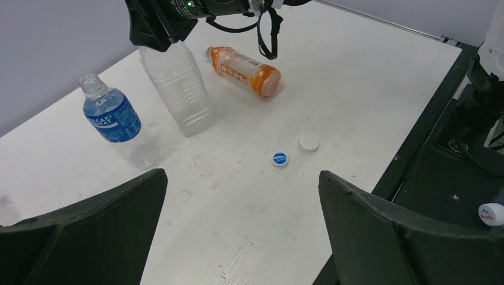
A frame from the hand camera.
If you numbered the cap seen at [490, 211] and the orange bottle seen at [256, 74] from left to right, which would get number 1: the cap seen at [490, 211] or the orange bottle seen at [256, 74]?
[1] the orange bottle
[2] the cap
[1] the orange bottle
If a divider were set up midway between the orange bottle seen at [256, 74] and the cap seen at [490, 211], which compartment would the cap seen at [490, 211] end up in, from the camera's view: left or right?
[1] left
[2] right
[2] right
To focus on the cap seen at [490, 211] instead of the orange bottle seen at [256, 74], should a photographer set the lens nearer or farther?
[1] nearer
[2] farther
[1] nearer
